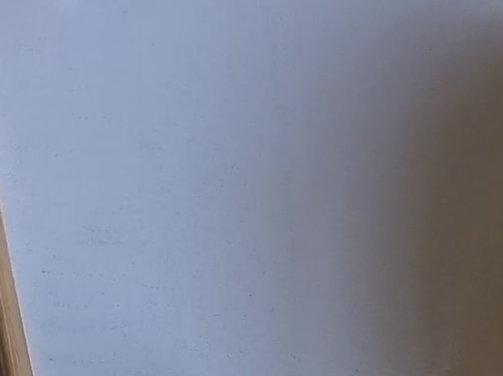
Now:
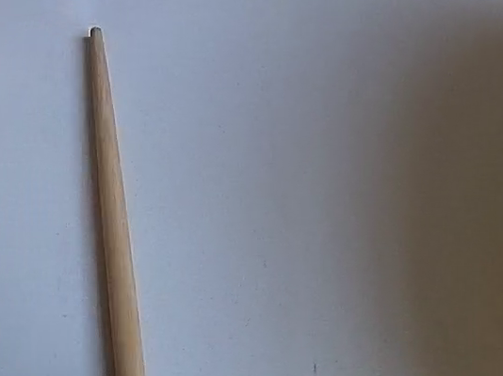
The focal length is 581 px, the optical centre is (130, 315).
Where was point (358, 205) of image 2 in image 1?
[369, 236]
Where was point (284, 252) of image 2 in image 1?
[291, 286]
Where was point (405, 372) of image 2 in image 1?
out of view
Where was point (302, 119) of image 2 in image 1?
[312, 136]
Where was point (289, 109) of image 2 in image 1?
[298, 123]
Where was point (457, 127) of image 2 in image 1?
[471, 153]
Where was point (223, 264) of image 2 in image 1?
[224, 297]
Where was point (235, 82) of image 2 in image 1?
[240, 89]
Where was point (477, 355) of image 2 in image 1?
out of view
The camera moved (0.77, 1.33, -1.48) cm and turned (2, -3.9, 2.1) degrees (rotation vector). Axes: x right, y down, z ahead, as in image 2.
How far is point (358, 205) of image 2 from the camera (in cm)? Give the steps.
In image 1: (369, 236)
Lens distortion: too large to triangulate
Estimated depth ≈ 15.8 cm
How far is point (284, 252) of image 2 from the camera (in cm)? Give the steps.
In image 1: (291, 286)
Lens distortion: too large to triangulate
Estimated depth ≈ 15.4 cm
